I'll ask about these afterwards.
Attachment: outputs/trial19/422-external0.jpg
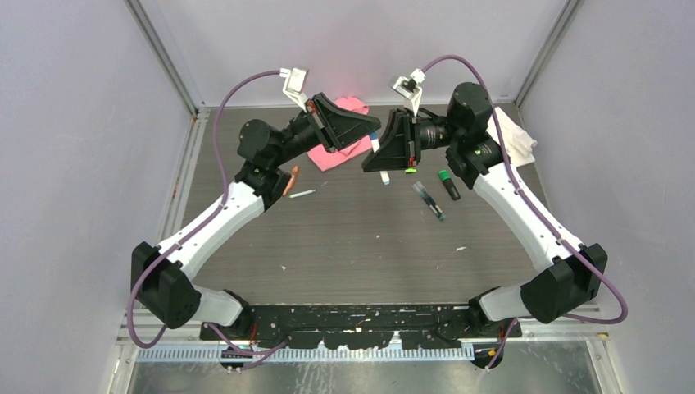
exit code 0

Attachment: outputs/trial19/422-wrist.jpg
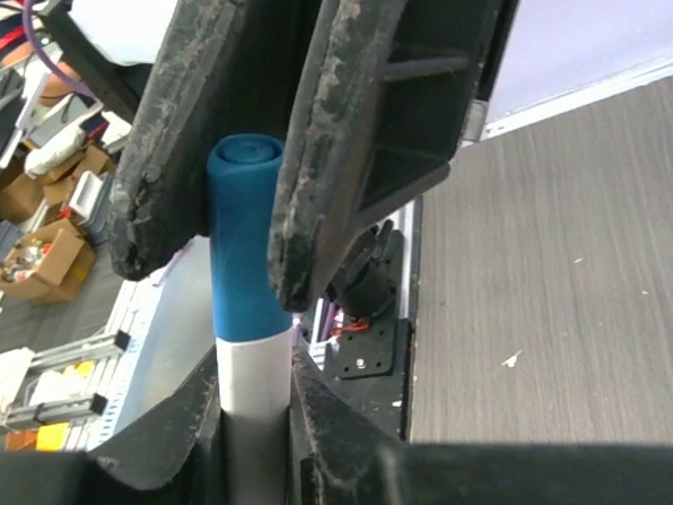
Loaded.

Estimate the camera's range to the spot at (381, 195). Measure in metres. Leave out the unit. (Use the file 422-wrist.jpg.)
0.101
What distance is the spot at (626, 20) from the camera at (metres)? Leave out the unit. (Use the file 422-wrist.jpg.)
0.719
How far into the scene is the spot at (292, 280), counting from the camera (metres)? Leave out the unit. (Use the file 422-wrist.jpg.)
0.060
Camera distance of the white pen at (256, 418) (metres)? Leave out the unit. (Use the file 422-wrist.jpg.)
0.099
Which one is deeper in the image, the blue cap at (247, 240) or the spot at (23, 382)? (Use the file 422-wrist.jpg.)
spot at (23, 382)
